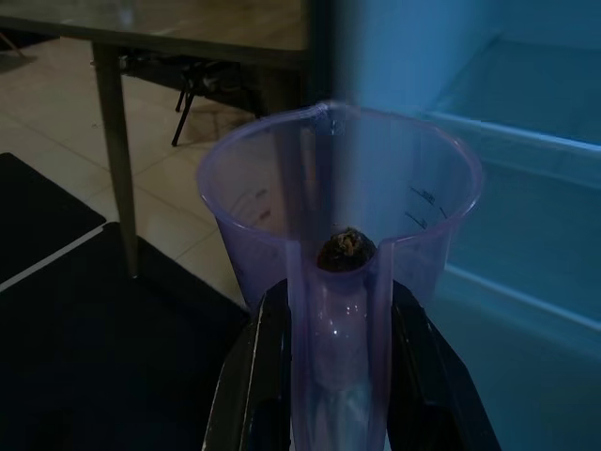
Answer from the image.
Q: Which is the closer of the two, the purple jug @ (338,236) or point (396,394)?
A: Point (396,394)
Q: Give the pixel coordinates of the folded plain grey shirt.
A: Folded plain grey shirt not found
